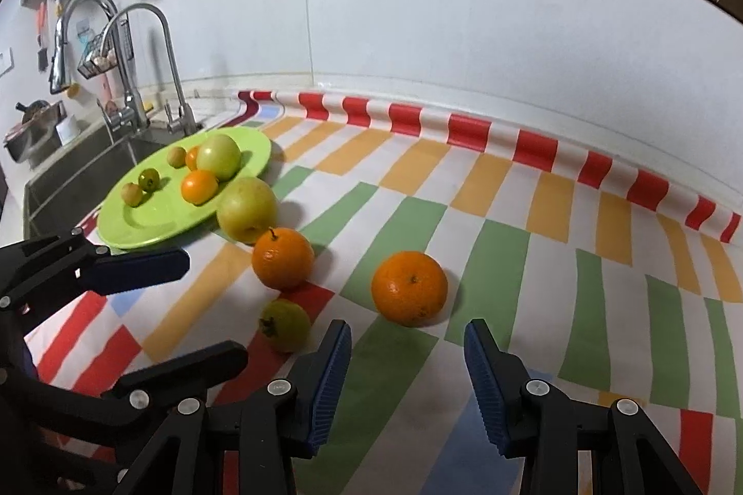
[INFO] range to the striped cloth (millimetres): 191
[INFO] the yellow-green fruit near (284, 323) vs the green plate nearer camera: yellow-green fruit
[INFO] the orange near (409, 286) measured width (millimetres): 41
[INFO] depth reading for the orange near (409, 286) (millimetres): 162
